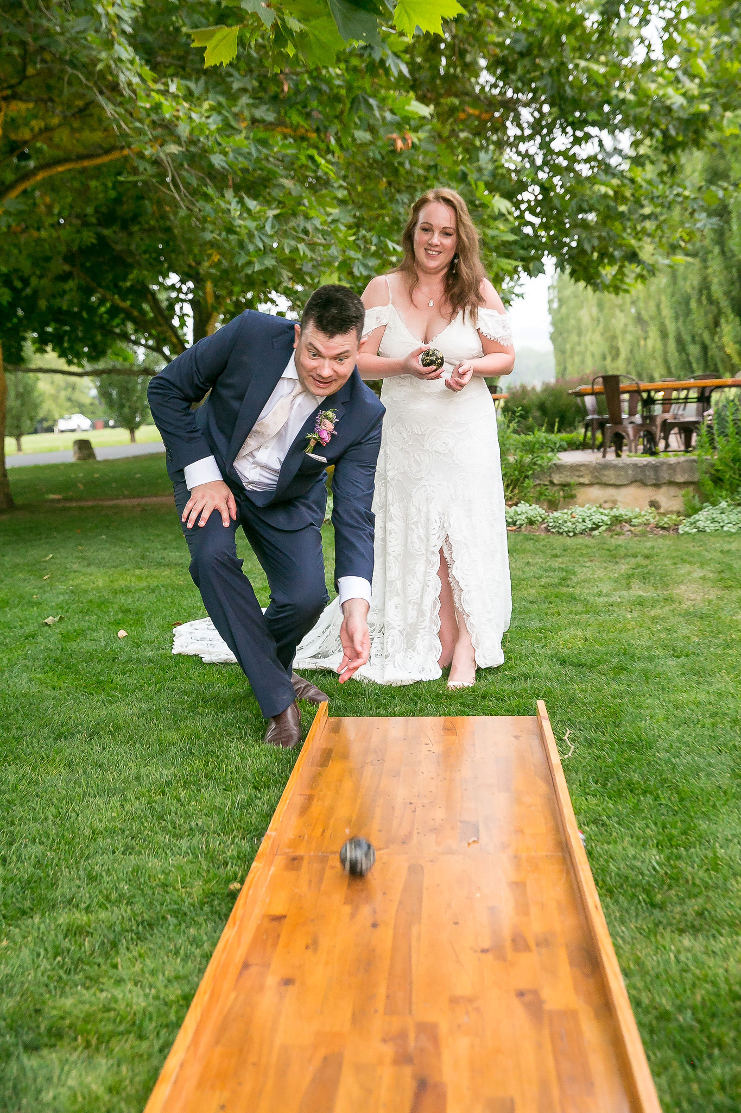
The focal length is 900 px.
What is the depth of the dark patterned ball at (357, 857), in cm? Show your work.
Opposite edges: (357, 837), (357, 876)
True span ≈ 10.7 cm
Apparent span = 876 - 837 = 39 px
Distance = focal length * true span / apparent span = 900 * 10.7 / 39 = 246.9 cm
